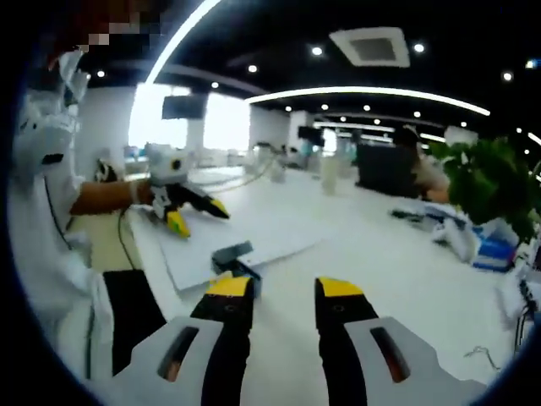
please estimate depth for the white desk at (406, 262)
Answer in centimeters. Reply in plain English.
Looks like 21.8 cm.

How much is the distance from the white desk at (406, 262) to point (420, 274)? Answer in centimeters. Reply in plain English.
I get 3.6 cm.

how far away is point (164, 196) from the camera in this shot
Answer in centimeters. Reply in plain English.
Roughly 27.4 cm from the viewpoint.

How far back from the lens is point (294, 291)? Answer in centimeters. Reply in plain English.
The camera is 17.1 cm from point (294, 291).

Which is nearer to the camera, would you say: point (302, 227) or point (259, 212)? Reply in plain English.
It looks like point (302, 227) is nearer.

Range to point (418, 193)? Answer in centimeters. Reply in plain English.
The camera is 73.4 cm from point (418, 193).

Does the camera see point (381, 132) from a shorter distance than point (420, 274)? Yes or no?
No.

